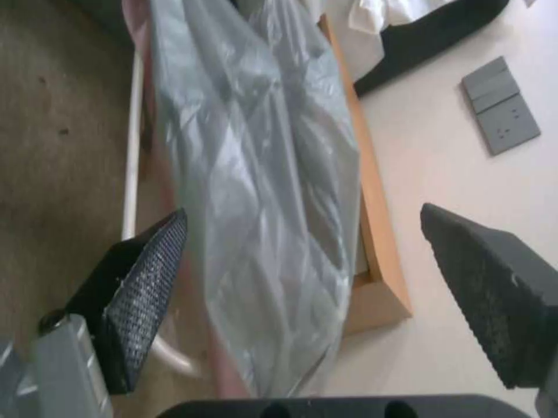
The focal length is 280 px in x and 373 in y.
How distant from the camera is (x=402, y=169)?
2.362 ft

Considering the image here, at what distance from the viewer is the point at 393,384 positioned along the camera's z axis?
617mm

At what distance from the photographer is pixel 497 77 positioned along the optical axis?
25.72 inches

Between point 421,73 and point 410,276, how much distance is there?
0.414 meters

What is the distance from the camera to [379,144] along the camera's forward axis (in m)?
0.767

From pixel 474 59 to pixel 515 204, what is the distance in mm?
294

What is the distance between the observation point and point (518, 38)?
0.652 m

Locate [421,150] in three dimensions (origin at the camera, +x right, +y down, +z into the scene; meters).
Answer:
(0.359, -0.108, 0.707)

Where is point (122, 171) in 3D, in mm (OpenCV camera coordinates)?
(-338, -57, 603)

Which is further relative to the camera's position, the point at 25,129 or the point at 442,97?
the point at 442,97

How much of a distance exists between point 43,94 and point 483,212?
89.0cm

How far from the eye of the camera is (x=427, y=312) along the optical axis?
2.027ft

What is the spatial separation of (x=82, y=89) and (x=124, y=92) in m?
0.095

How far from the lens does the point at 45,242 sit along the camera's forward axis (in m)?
0.448

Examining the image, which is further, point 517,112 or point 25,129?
point 517,112

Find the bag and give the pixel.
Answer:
(256, 175)

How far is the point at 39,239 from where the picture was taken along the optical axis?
44.2cm
